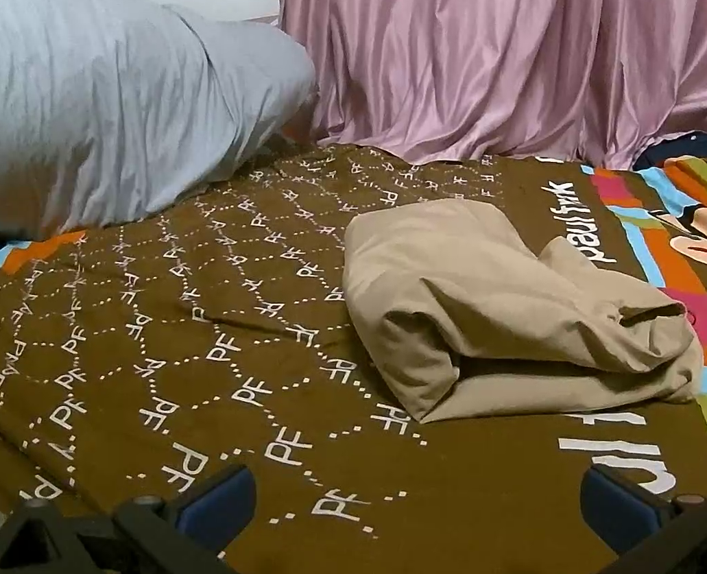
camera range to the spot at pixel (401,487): 27.1cm
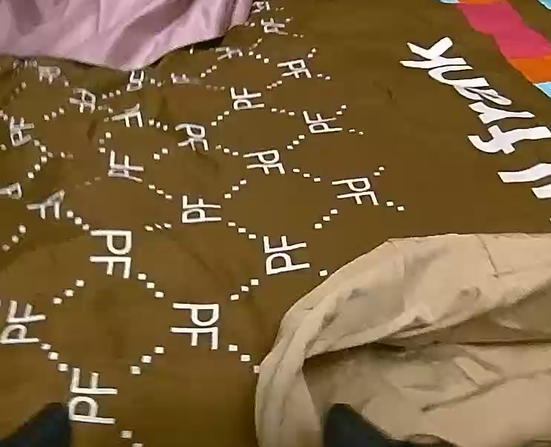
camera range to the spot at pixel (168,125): 44.6cm
